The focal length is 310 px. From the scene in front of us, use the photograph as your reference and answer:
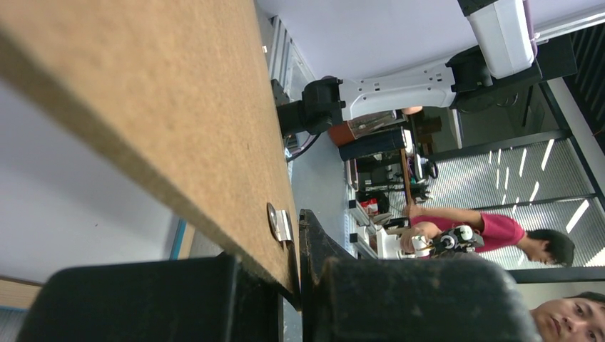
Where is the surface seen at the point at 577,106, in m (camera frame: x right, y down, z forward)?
(3.431, -0.818, 3.806)

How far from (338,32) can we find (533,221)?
3.89 meters

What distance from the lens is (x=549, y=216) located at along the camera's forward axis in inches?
138.07

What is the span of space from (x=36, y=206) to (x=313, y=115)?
41.6cm

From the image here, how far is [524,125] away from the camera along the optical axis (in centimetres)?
402.6

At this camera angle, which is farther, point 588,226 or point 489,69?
point 588,226

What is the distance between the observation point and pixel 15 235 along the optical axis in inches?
8.78

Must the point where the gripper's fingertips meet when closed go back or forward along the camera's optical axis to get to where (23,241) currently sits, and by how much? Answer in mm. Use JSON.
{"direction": "forward", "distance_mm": 77}

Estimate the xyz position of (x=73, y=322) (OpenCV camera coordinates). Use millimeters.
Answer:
(-22, 15, 30)

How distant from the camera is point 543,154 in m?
3.77

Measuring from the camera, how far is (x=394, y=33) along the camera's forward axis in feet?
2.64

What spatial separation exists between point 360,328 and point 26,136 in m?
0.31

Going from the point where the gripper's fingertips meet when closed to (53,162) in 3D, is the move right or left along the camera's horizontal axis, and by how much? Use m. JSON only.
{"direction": "left", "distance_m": 0.204}

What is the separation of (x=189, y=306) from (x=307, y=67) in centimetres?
92.9

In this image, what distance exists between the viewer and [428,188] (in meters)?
3.06

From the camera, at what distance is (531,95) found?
4.12 meters

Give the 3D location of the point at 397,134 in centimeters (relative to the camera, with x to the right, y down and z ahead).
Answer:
(28.9, -11.4, 93.4)

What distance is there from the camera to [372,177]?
3.89 m

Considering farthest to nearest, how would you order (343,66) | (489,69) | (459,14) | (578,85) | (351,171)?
(578,85)
(351,171)
(343,66)
(459,14)
(489,69)

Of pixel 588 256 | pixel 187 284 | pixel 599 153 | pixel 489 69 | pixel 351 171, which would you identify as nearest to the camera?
pixel 187 284

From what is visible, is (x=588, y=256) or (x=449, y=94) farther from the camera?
(x=588, y=256)

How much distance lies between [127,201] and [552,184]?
4.55 m

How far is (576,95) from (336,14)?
4575mm

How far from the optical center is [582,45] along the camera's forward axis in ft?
12.14

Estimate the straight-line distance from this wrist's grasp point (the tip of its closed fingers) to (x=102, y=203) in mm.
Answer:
227

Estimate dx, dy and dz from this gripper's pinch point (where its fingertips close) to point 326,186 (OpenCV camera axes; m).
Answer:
(0.069, 0.021, 0.696)

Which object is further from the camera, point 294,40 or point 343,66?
point 343,66
